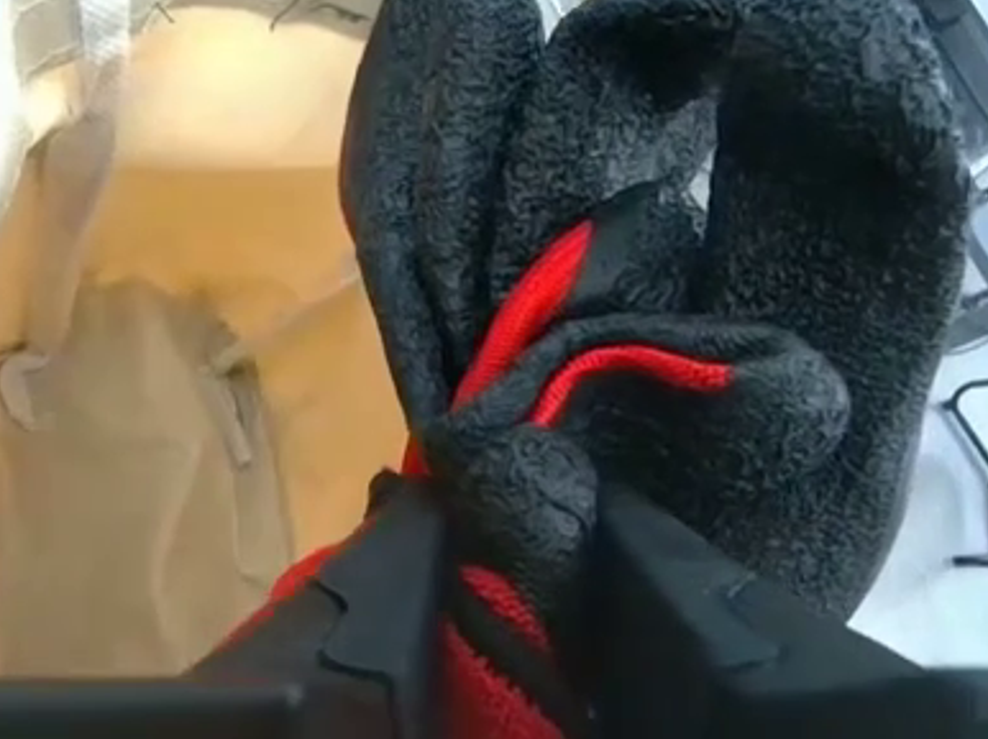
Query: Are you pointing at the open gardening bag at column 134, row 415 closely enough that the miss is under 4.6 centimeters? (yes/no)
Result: no
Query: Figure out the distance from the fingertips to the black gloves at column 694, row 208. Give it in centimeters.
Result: About 4.5 centimeters.
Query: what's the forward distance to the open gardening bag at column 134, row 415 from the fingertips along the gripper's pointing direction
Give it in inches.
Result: Close to 4.8 inches.
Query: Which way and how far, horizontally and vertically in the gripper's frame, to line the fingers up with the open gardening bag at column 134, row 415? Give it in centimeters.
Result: It's 9.6 centimeters left and 4.1 centimeters down in the gripper's frame.
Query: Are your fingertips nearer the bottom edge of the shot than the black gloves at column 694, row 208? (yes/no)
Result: Yes.
